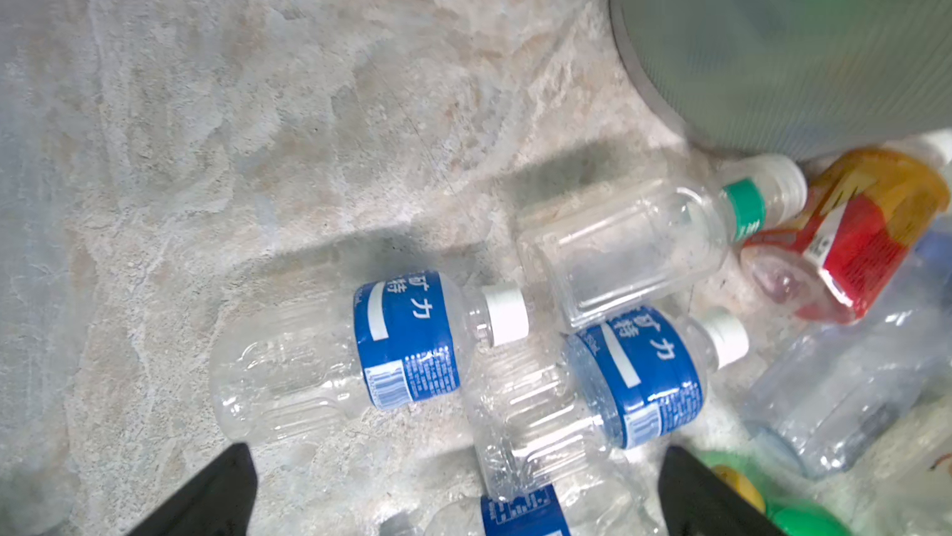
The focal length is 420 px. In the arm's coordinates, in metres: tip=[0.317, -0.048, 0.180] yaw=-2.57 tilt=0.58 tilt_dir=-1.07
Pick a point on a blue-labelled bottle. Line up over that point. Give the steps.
Blue-labelled bottle: pixel (588, 394)
Going straight down, the gripper lands at: (448, 354)
Gap right in the image ≈ 0.082 m
Gap up in the image ≈ -0.029 m
Image right, in the arm's axes = (cos(yaw), sin(yaw)) = (cos(-2.57), sin(-2.57)) = (-0.841, -0.541)
Image up, in the arm's axes = (-sin(yaw), cos(yaw)) = (0.541, -0.841)
Move = gap right × image right + gap up × image up = 0.082 × (-0.841, -0.541) + (-0.029) × (0.541, -0.841) = (-0.085, -0.020) m
Target = tip + move = (0.317, -0.048) + (-0.085, -0.020) = (0.232, -0.068) m
Distance to move = √((-0.085)² + (-0.020)²) = 0.087 m
Lined up before the move (within 0.02 m)? 0.087 ≥ 0.02, so no
